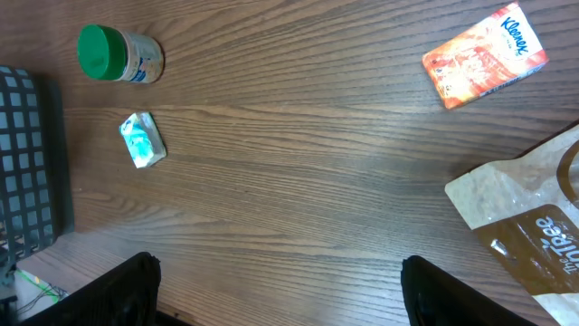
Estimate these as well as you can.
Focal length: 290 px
If this photo were placed immediately to the left of another photo, would the crinkled brown paper pouch seen at <534, 217> be closer to the join than to this photo's outer edge?
Yes

In a per-half count of items, which half's total, left or right, does the crinkled brown paper pouch seen at <534, 217> add to?
Right

To centre the small orange Kleenex carton seen at <486, 55> in a zoomed-in view, which direction should the view window pan, left or right?
Right

